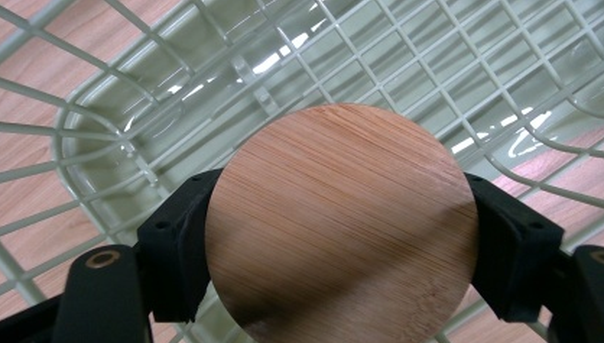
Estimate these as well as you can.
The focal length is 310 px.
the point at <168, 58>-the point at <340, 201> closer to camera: The point at <340, 201>.
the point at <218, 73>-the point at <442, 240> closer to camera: The point at <442, 240>.
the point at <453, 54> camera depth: 20.6 centimetres.
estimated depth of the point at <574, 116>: 20.9 centimetres.
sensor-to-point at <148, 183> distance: 21.4 centimetres.
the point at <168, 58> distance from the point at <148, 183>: 8.4 centimetres.
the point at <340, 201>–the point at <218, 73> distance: 16.4 centimetres.
